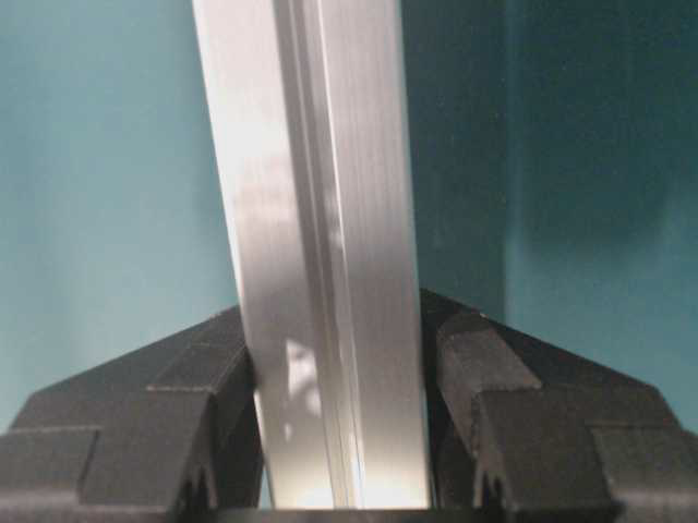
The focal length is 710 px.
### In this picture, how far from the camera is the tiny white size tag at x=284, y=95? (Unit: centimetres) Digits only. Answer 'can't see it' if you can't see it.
can't see it

